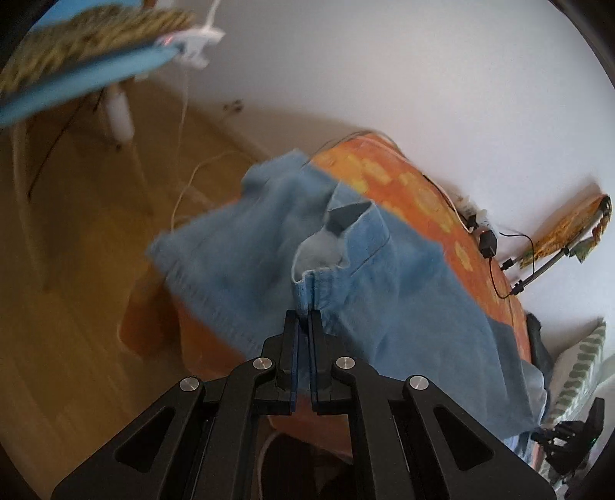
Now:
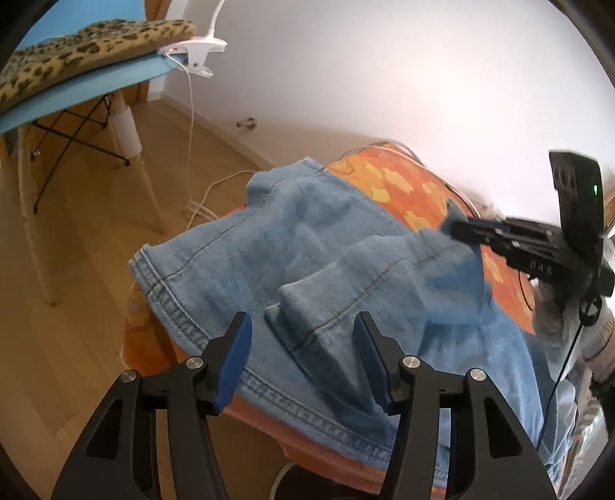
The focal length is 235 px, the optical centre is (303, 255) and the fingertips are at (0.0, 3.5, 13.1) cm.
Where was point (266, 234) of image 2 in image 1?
[261, 222]
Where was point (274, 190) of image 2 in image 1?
[268, 185]
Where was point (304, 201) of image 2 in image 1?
[293, 195]
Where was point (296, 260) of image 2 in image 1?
[286, 243]
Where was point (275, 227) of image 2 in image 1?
[269, 217]
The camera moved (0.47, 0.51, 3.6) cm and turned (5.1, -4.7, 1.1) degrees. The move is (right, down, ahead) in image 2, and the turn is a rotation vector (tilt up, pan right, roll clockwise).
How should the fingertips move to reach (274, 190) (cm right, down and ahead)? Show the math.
Same point in image 1: (268, 185)
Lens distortion: small
With the camera's turn undone = (268, 185) rotated by (-5.1, 4.7, -1.1) degrees = (287, 208)
Parallax in y = 208 - 190 = 18 px
Pixels from centre = 208 - 255 = -47 px
Depth = (focal length * move down - pixels from centre * move ahead) / parallax = (235 * 0.51 - (-47) * 3.6) / 18 = (119.85 - (-169.2)) / 18 = 289.05 / 18 = 16.1 cm
Right of the camera = (x - centre x) * depth / focal length = (274 - 303) * 16.1 / 235 = -2.0 cm
Down from the camera = (y - centre y) * depth / focal length = (190 - 255) * 16.1 / 235 = -4.5 cm
Offset = (right, down, depth) - fingertips = (-2.0, -4.5, 16.1) - (0.0, 3.5, 13.1) = (-2.0, -8.0, 3.0) cm
Would closing now pinch that exact spot? no
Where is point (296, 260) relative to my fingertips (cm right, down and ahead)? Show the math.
Same point in image 1: (286, 243)
Lens distortion: small
With the camera's turn undone = (286, 243) rotated by (-5.1, 4.7, -1.1) degrees = (305, 264)
Parallax in x = 305 - 296 = 9 px, too small to triangulate
Depth by eye ≈ 15.8 cm
Right of the camera = (x - centre x) * depth / focal length = (296 - 303) * 15.8 / 235 = -0.5 cm
Down from the camera = (y - centre y) * depth / focal length = (260 - 255) * 15.8 / 235 = 0.3 cm
Offset = (right, down, depth) - fingertips = (-0.5, 0.3, 15.8) - (0.0, 3.5, 13.1) = (-0.5, -3.2, 2.7) cm
Would closing now pinch that exact spot? no
